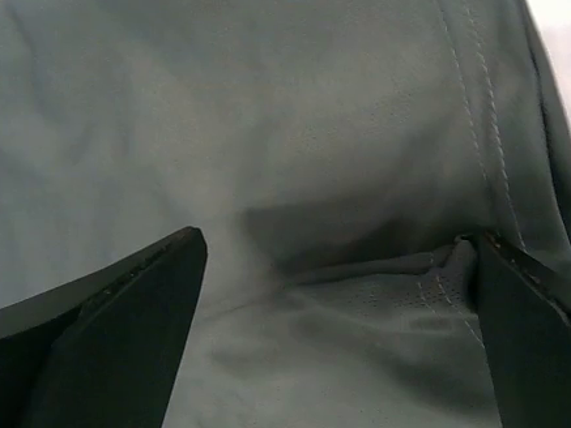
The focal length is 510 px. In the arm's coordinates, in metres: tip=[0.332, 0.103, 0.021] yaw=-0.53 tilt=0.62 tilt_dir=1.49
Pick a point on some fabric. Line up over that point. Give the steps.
Fabric: pixel (289, 69)
Going straight down, the gripper lands at: (349, 226)
Offset right in the picture: about -0.018 m
Offset up in the picture: about 0.048 m
Picture right, in the arm's axes = (cos(yaw), sin(yaw)) = (cos(-0.53), sin(-0.53)) = (0.863, -0.506)
Picture up, in the arm's axes = (-sin(yaw), cos(yaw)) = (0.506, 0.863)
Move = offset right * picture right + offset up * picture up = -0.018 * (0.863, -0.506) + 0.048 * (0.506, 0.863) = (0.009, 0.051) m
Target = tip + move = (0.332, 0.103) + (0.009, 0.051) = (0.341, 0.154) m
Length of the move = sqrt(0.009^2 + 0.051^2) = 0.052 m
Lined up before the move (within 0.02 m)? 0.052 >= 0.02, so no
